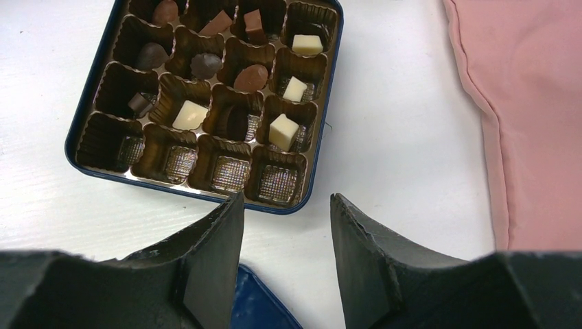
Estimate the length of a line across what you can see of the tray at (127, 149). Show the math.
Physical span ≈ 18.3 cm
Opposite edges: (92, 66), (326, 111)
Span in pixels = √((326 - 92)² + (111 - 66)²) = 238 px
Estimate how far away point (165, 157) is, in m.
0.261
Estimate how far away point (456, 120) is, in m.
0.288
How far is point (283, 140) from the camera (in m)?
0.243
